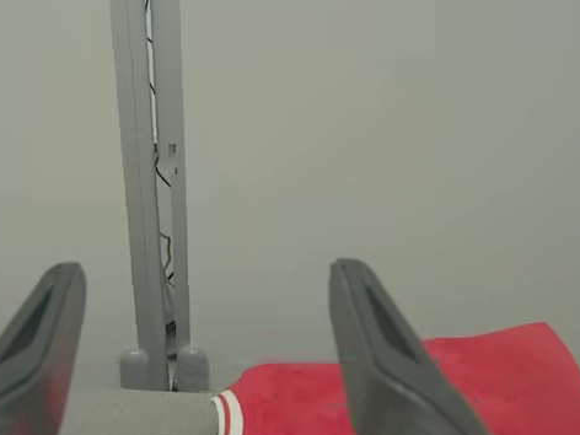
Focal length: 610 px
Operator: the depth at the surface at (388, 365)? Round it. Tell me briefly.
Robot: Roughly 3 in from the viewpoint.
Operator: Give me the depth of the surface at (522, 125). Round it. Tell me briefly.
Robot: Depth: 27 in.
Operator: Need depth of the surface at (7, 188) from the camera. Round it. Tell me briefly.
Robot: Roughly 27 in from the viewpoint.
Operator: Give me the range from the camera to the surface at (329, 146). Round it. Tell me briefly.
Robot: Depth: 27 in.
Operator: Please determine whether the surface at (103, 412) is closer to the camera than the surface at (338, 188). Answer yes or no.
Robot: Yes.
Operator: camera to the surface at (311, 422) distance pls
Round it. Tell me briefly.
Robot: Roughly 13 in from the viewpoint.
